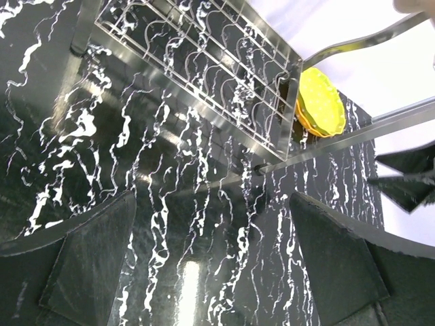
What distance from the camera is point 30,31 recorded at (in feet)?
1.153

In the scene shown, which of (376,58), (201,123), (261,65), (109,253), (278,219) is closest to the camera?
(109,253)

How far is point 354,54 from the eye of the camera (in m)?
0.710

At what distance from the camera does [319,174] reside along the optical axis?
2.200 ft

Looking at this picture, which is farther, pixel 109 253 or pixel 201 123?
pixel 201 123

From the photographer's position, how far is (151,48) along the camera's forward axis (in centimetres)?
45.9

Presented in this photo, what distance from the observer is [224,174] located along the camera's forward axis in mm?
488

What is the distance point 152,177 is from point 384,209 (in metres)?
0.778

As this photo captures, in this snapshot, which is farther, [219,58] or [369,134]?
[219,58]

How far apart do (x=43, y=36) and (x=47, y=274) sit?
0.405 m

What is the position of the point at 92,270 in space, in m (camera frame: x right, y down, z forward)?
(-0.046, 0.038, 0.095)

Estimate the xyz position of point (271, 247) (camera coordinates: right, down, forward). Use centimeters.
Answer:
(10.3, 16.0, 51.5)

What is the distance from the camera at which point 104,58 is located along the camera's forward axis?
0.404 metres

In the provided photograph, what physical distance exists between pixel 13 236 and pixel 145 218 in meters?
0.154

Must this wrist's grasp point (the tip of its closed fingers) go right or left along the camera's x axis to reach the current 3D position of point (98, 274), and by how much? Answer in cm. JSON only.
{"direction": "left", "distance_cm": 4.4}

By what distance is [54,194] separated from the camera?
0.324 metres

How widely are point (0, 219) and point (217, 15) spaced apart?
0.548 metres

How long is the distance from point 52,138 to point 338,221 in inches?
13.98

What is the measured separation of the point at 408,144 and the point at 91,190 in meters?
0.947

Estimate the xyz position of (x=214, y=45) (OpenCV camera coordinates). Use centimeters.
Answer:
(-0.8, -25.1, 55.4)

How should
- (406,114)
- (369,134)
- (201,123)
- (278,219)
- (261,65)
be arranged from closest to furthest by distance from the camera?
1. (406,114)
2. (369,134)
3. (201,123)
4. (278,219)
5. (261,65)

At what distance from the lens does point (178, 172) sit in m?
0.434

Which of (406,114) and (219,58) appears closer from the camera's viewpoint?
(406,114)

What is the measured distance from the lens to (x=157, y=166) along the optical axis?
0.414 meters

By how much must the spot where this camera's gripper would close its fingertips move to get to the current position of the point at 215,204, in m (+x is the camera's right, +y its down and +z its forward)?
(-0.004, 0.049, 0.312)

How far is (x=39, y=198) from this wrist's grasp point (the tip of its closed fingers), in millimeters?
269

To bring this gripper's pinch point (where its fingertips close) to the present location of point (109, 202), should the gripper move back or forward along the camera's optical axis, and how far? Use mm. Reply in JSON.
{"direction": "back", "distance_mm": 27}
